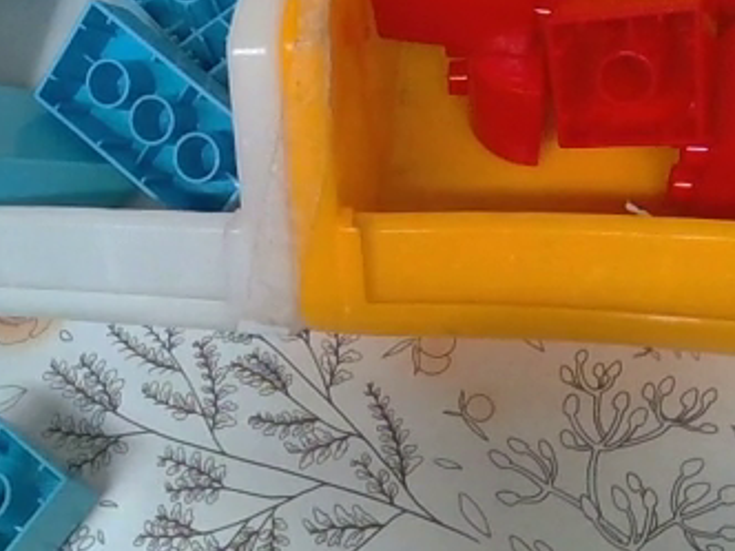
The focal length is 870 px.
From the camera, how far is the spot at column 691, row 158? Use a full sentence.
The spot at column 691, row 158 is at a depth of 8.0 in.
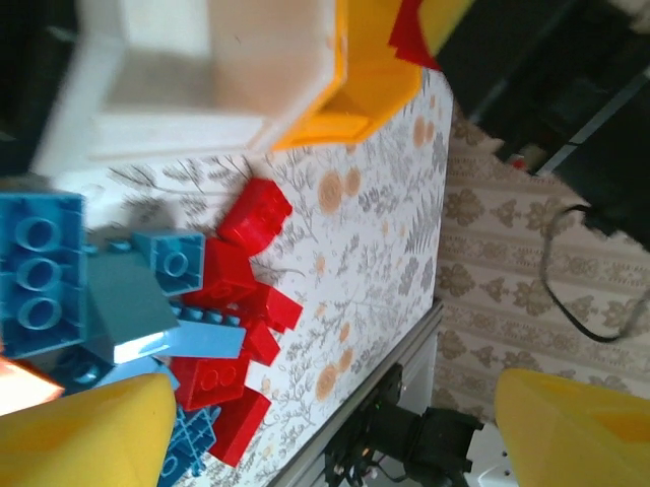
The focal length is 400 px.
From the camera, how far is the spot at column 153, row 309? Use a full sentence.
The spot at column 153, row 309 is at a depth of 7.1 in.
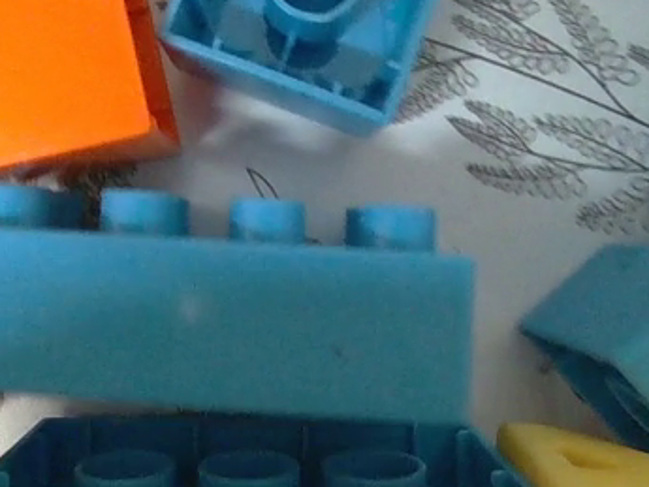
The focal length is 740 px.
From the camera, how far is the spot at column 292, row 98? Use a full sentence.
The spot at column 292, row 98 is at a depth of 3.8 in.
